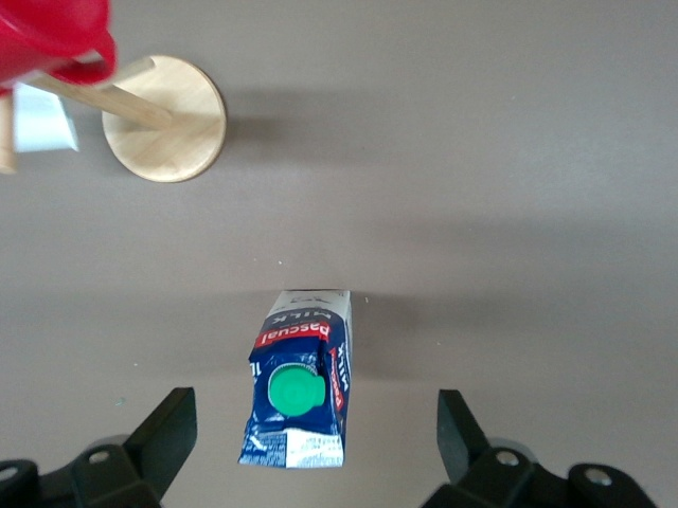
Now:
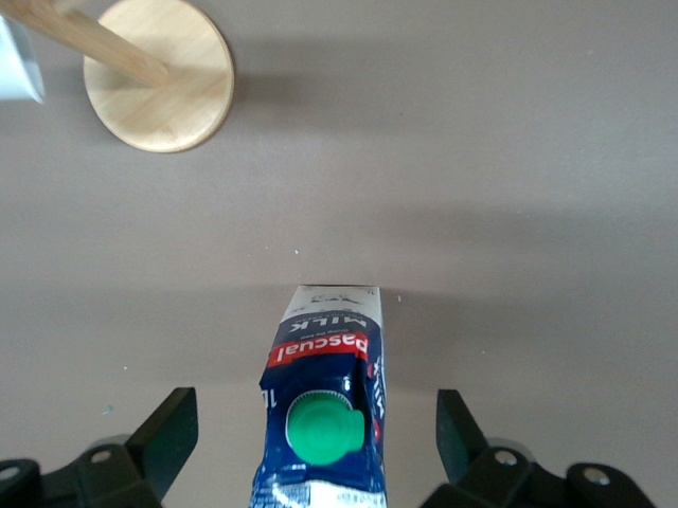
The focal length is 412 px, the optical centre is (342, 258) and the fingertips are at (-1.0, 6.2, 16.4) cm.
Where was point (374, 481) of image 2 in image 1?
[333, 427]
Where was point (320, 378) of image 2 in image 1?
[293, 354]
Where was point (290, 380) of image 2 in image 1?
[271, 356]
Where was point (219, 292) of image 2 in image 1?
[215, 297]
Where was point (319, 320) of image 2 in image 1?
[295, 314]
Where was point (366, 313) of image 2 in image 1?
[332, 309]
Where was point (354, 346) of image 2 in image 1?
[318, 331]
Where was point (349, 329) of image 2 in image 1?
[316, 320]
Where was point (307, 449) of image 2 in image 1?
[284, 404]
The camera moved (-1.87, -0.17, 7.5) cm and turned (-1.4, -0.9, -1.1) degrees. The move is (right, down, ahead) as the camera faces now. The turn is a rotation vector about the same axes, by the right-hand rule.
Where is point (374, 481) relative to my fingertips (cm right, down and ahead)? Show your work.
Same point in image 1: (333, 427)
Lens distortion: small
With the camera's turn undone = (333, 427) rotated by (1.4, 0.9, 1.1) degrees = (336, 415)
Shift in y = 415 - 481 = -66 px
Pixels from centre = 415 - 258 = 157 px
Depth = (focal length * move down - pixels from centre * move ahead) / shift = (412 * (-0.17) - 157 * 7.5) / (-66) = (-70.04 - 1177.5) / (-66) = -1247.54 / (-66) = 18.9 cm
Right of the camera = (x - centre x) * depth / focal length = (374 - 342) * 18.9 / 412 = 1.5 cm
Down from the camera = (y - centre y) * depth / focal length = (481 - 258) * 18.9 / 412 = 10.2 cm
From the fingertips = (right, down, depth) - fingertips = (1.5, 10.2, 18.9) - (-1.0, 6.2, 16.4) = (2.5, 4.0, 2.5) cm
Between the fingers? no
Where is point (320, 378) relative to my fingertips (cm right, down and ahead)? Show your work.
Same point in image 1: (293, 354)
Lens distortion: small
With the camera's turn undone = (293, 354) rotated by (1.4, 0.9, 1.1) degrees = (298, 342)
Shift in y = 342 - 378 = -36 px
Pixels from centre = 342 - 258 = 84 px
Depth = (focal length * move down - pixels from centre * move ahead) / shift = (412 * (-0.17) - 84 * 7.5) / (-36) = (-70.04 - 630) / (-36) = -700.04 / (-36) = 19.4 cm
Right of the camera = (x - centre x) * depth / focal length = (320 - 342) * 19.4 / 412 = -1.0 cm
Down from the camera = (y - centre y) * depth / focal length = (378 - 258) * 19.4 / 412 = 5.7 cm
From the fingertips = (right, down, depth) - fingertips = (-1.0, 5.7, 19.4) - (-1.0, 6.2, 16.4) = (0.0, -0.5, 3.0) cm
Between the fingers? no
